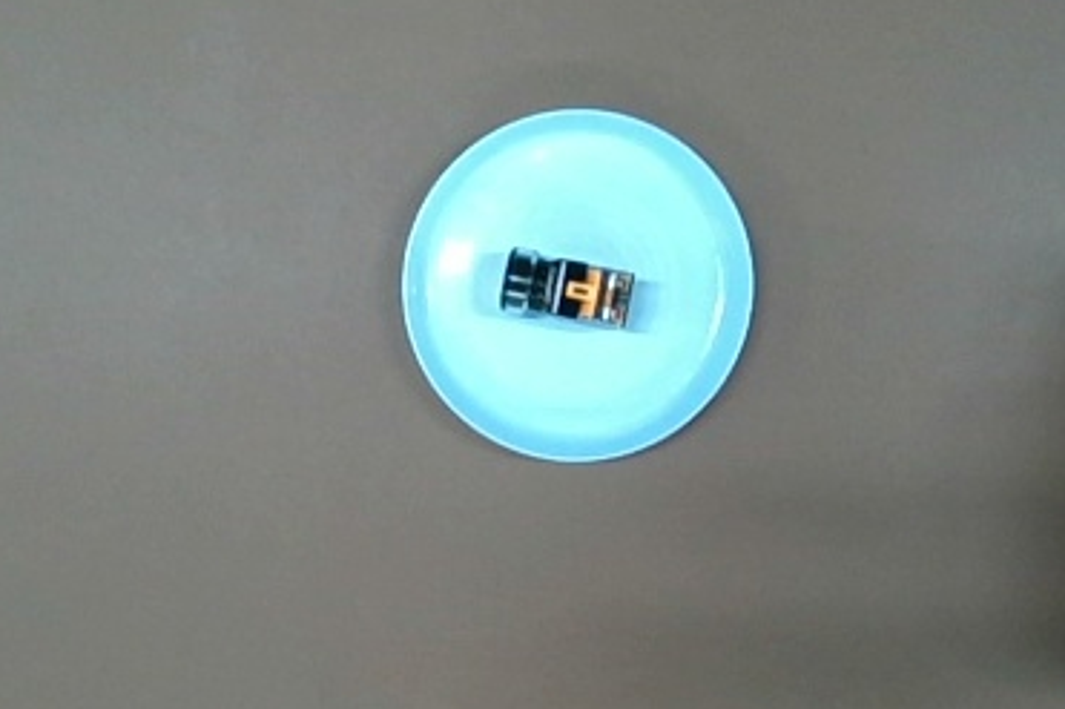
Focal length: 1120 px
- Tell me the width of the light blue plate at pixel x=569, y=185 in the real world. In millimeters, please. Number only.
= 187
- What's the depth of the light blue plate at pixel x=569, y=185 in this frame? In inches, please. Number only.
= 24
